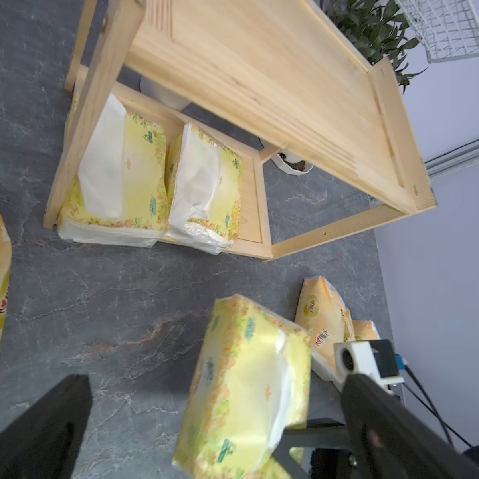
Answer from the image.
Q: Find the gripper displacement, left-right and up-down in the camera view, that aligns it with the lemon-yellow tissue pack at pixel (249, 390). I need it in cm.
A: Right by 2.9 cm; down by 10.2 cm.
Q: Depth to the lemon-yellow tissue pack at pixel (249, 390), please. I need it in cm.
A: Approximately 20.4 cm.
